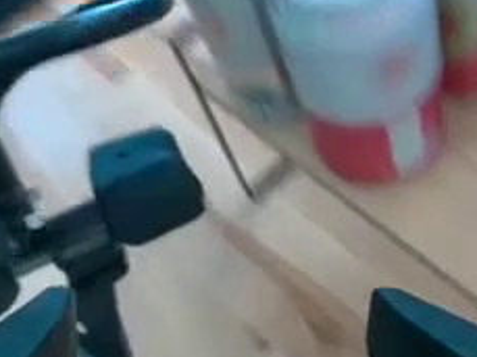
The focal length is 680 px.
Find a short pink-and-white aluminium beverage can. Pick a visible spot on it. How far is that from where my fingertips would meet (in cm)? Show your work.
Where the fingertips would meet: at (240, 329), depth ≈ 10.9 cm
Short pink-and-white aluminium beverage can: at (353, 5), depth ≈ 24.9 cm
Ahead = object depth - fingertip depth = 24.9 - 10.9 = 14.0 cm
Right of the fingertips ≈ 5.5 cm
Down from the fingertips ≈ -9.5 cm
Straight-line distance = sqrt(ahead^2 + right^2 + down^2) = sqrt(14.0^2 + 5.5^2 + (-9.5)^2) = 17.8 cm
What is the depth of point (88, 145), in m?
0.643
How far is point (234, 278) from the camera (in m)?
0.515
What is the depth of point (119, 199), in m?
0.265
